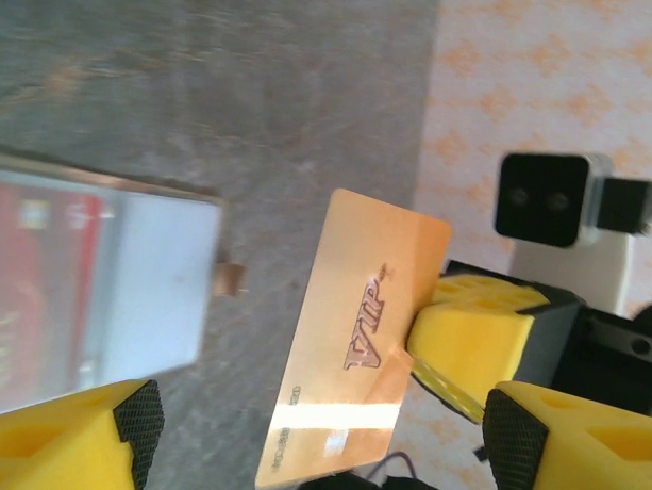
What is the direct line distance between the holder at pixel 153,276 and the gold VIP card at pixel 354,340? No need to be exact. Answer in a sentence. A string stretched from the holder at pixel 153,276 to the gold VIP card at pixel 354,340 would measure 13 cm.
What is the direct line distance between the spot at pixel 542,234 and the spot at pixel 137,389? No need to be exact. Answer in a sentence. A string stretched from the spot at pixel 542,234 to the spot at pixel 137,389 would measure 18 cm.
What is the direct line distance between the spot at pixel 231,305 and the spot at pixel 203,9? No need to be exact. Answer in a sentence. A string stretched from the spot at pixel 231,305 to the spot at pixel 203,9 would measure 18 cm.
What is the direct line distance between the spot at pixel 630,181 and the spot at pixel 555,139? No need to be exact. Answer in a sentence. A string stretched from the spot at pixel 630,181 to the spot at pixel 555,139 would measure 51 cm.
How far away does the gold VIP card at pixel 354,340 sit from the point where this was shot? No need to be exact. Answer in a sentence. The estimated depth of the gold VIP card at pixel 354,340 from the camera is 12 cm.
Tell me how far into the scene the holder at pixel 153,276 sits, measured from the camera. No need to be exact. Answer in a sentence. Along the camera's viewing axis, the holder at pixel 153,276 is 21 cm out.
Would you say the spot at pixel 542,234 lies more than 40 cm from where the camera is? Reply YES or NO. NO
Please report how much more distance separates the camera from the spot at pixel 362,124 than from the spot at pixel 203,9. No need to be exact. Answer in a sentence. The range offset of the spot at pixel 362,124 beyond the spot at pixel 203,9 is 22 cm.
